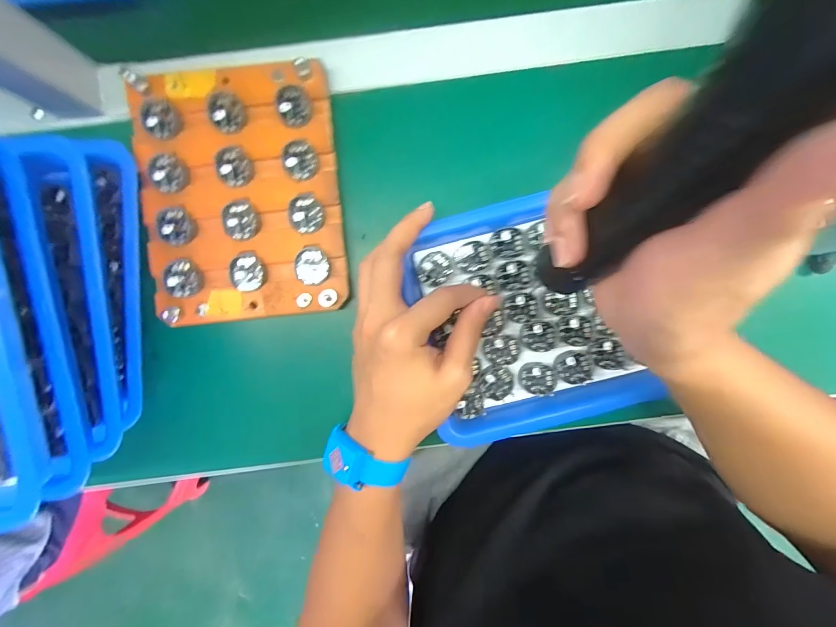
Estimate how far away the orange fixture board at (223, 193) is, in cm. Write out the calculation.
Edge pixels: (224, 68), (252, 319)
True size: about 19.2 cm
Size in the image = sqrt((252 - 224)^2 + (319 - 68)^2) = 253 px
Focal length: about 360 px
Depth = focal length * true size / size in the image = 360 * 19.2 / 253 = 27.3 cm
